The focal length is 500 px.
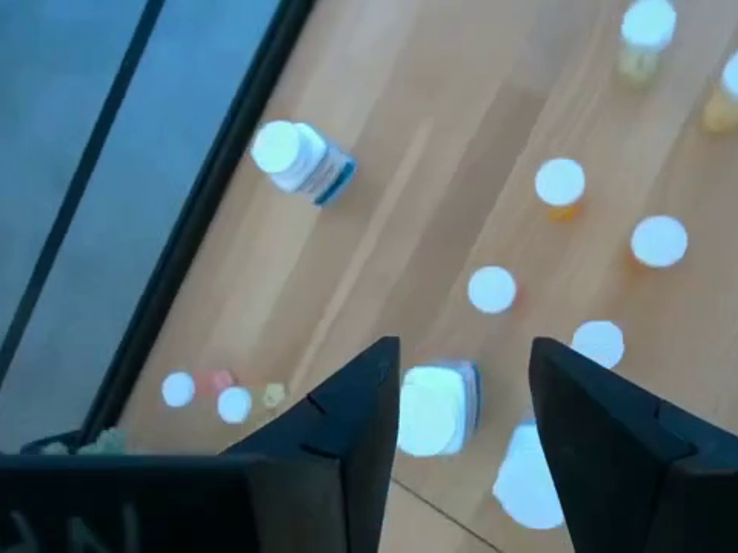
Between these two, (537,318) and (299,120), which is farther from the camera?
(299,120)

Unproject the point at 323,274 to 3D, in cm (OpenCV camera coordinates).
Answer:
(-3.8, -0.2, 43.9)

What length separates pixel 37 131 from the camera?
1908 mm

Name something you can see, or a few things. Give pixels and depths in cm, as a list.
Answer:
- white bottle caps (560,182): 26.6 cm

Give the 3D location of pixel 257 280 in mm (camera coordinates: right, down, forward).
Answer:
(-100, 4, 464)

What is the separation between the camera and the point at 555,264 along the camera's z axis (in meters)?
0.32

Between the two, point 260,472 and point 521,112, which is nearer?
point 260,472

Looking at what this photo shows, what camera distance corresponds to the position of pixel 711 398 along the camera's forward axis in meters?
0.28

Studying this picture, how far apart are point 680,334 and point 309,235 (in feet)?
0.98

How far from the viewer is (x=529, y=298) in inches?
12.79

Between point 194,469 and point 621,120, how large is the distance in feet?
1.14

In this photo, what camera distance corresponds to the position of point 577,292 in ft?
1.03

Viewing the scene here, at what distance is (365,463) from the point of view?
0.07 m

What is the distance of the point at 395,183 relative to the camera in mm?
419

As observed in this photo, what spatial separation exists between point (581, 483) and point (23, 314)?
2.17m

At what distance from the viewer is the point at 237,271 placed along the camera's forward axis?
0.47 meters

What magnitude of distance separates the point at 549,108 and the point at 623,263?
4.59 inches

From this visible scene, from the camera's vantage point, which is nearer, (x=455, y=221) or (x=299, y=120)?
(x=455, y=221)
